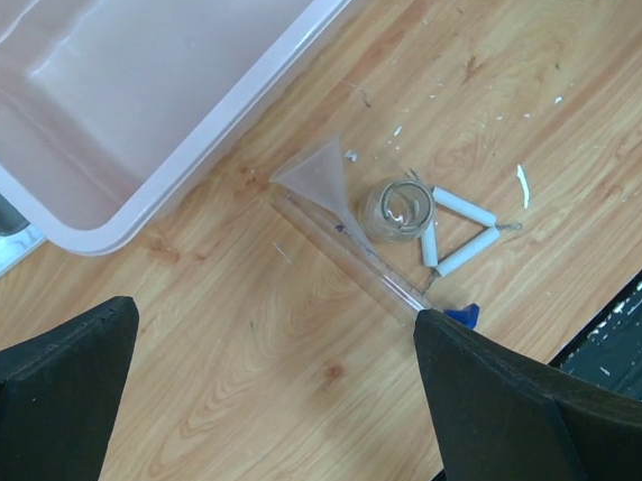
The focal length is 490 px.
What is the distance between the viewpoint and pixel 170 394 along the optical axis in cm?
38.2

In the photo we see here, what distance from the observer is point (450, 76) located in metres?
0.392

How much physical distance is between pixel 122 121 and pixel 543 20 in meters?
0.341

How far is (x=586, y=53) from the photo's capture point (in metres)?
0.396

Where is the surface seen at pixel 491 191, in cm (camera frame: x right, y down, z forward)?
(13.1, -3.8, 39.2)

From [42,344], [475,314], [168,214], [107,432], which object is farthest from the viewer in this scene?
[168,214]

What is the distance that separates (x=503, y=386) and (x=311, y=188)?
0.295 m

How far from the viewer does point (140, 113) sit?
1.247 feet

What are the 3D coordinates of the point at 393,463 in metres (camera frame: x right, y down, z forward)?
(0.057, 0.179, 0.389)

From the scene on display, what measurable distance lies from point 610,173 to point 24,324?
1.590 feet

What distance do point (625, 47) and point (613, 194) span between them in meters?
0.114

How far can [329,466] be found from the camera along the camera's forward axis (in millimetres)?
387

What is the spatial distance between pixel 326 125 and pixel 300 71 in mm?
45

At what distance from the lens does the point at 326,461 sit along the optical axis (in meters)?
0.387

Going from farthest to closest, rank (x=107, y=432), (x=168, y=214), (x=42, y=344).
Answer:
(x=168, y=214)
(x=107, y=432)
(x=42, y=344)

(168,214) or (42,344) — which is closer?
(42,344)

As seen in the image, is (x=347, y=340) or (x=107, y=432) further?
(x=347, y=340)

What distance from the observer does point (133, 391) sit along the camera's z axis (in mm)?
381

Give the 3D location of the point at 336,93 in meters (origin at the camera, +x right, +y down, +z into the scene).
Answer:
(0.011, -0.116, 0.389)

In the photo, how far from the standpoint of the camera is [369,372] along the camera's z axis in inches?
15.29

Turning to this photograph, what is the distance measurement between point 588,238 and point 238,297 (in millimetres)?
278

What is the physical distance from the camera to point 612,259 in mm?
395

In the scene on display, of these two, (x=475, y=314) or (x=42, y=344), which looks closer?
(x=42, y=344)
